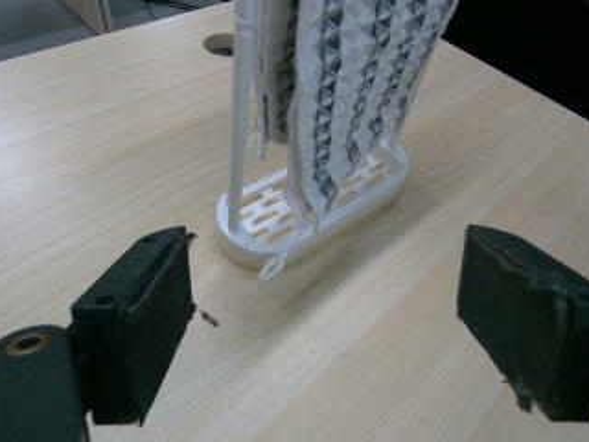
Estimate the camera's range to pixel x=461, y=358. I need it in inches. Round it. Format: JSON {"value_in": 10}
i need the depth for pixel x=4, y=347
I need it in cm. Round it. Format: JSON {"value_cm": 6}
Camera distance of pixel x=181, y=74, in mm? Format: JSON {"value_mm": 398}
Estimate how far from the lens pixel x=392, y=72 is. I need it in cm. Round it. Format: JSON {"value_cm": 22}
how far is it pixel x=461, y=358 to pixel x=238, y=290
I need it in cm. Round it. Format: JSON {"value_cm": 15}
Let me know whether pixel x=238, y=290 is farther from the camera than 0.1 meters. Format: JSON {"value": true}
